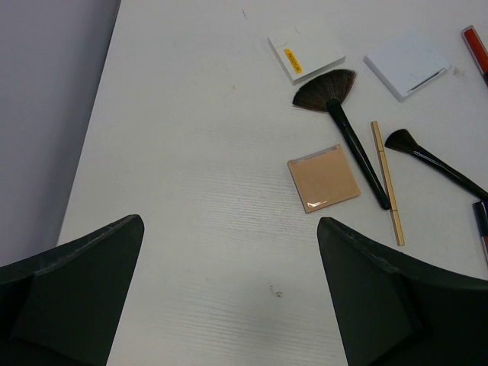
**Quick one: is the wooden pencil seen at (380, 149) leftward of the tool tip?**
no

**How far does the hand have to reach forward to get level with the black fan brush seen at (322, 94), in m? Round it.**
Approximately 0.25 meters.

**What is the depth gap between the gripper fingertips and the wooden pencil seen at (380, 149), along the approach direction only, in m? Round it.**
That'd be 0.18 meters.

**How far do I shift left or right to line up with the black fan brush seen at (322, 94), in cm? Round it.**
Maybe 11 centimeters right.

